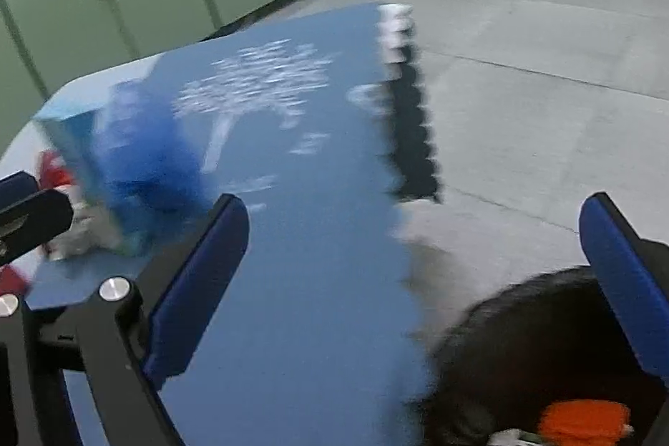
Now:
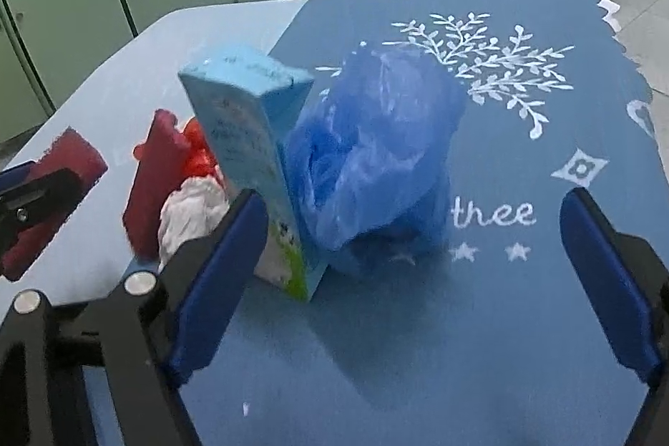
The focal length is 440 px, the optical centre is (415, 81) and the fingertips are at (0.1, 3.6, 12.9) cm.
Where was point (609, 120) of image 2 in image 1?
[342, 102]
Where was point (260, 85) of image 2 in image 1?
[66, 115]
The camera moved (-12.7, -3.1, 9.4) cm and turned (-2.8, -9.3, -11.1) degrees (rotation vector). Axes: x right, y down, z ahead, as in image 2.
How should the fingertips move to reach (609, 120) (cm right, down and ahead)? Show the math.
Match in image 1: (342, 102)
Lens distortion: too large to triangulate
Depth ≈ 26.4 cm
Right of the camera ≈ 12.6 cm
Down from the camera ≈ 2.5 cm
Offset = (right, down, depth) − fingertips = (12.6, 2.5, 26.4) − (0.1, 3.6, 12.9) = (12.5, -1.1, 13.5) cm
Between the fingers? no
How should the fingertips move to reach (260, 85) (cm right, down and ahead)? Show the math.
Match in image 1: (66, 115)
Lens distortion: too large to triangulate
Depth ≈ 14.6 cm
Right of the camera ≈ -5.4 cm
Down from the camera ≈ 0.1 cm
Offset = (right, down, depth) − fingertips = (-5.4, 0.1, 14.6) − (0.1, 3.6, 12.9) = (-5.5, -3.5, 1.7) cm
Between the fingers? no
